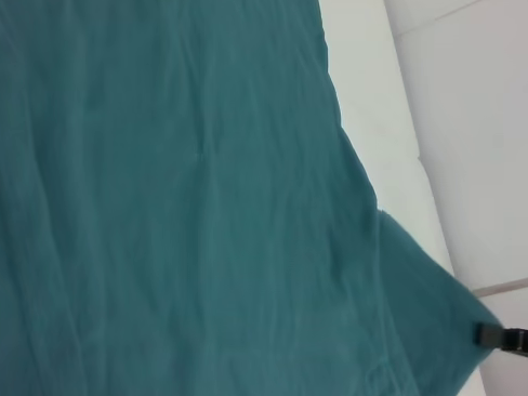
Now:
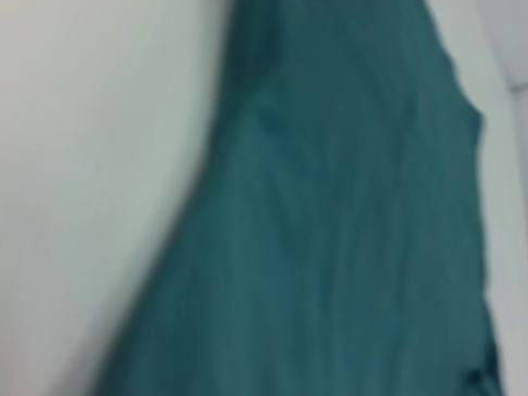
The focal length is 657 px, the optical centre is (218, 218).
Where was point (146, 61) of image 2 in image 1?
out of view
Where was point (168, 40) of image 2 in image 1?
out of view
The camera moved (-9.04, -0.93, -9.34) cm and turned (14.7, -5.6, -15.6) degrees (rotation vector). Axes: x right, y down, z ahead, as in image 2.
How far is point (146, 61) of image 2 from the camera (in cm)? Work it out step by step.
Same point in image 1: out of view, so can't triangulate
Depth by eye ≈ 28.6 cm
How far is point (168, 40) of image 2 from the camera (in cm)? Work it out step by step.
Same point in image 1: out of view, so can't triangulate
Depth by eye ≈ 30.5 cm
